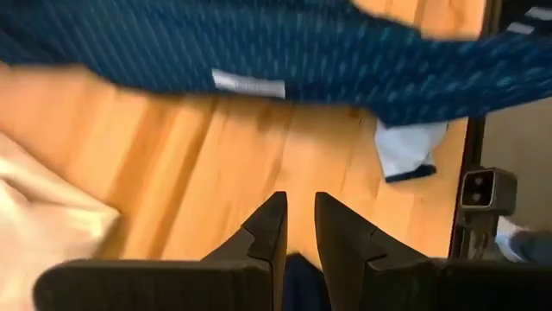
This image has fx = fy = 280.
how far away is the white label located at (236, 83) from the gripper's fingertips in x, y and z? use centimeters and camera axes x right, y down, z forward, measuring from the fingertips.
(-6.0, -10.8, 22.5)

